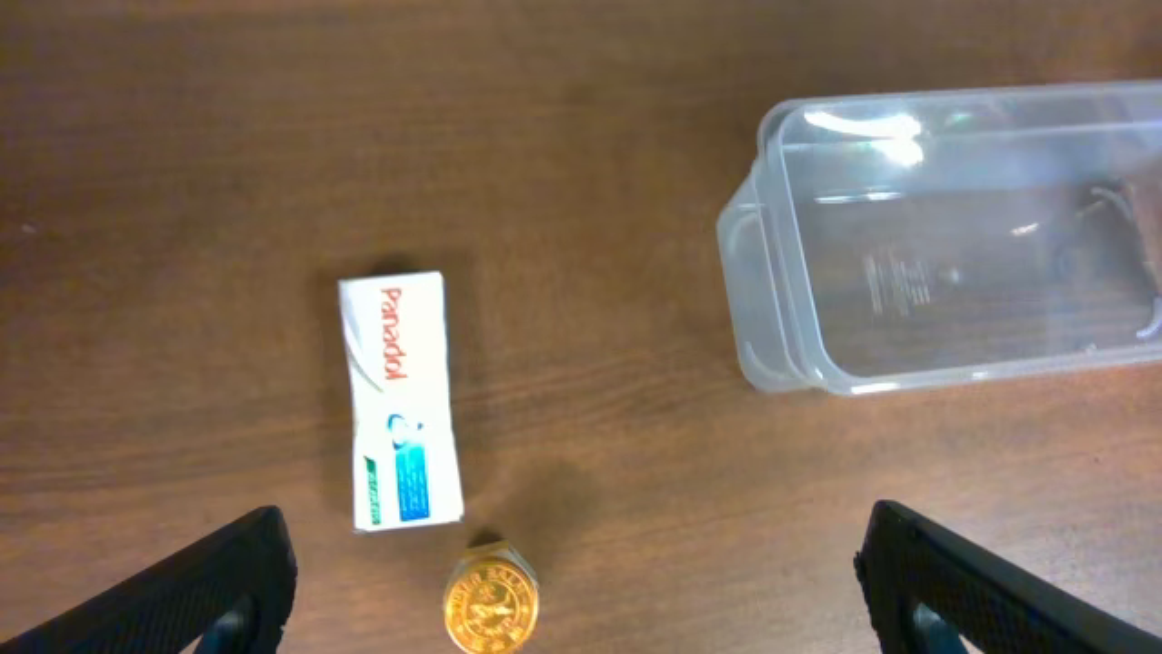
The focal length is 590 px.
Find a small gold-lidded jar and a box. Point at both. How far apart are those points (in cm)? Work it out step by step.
Small gold-lidded jar: pixel (491, 596), depth: about 25.0 cm
Box: pixel (405, 471), depth: about 27.4 cm
Difference across the image: about 6.4 cm
Depth difference = 27.4 - 25.0 = 2.4 cm
Total distance = sqrt(difference across the image^2 + depth difference^2) = sqrt(6.4^2 + 2.4^2) = 6.8 cm
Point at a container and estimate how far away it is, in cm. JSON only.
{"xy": [941, 220], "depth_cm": 37.2}
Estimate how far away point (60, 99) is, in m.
0.326
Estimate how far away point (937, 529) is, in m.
0.081
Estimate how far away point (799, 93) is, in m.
0.383
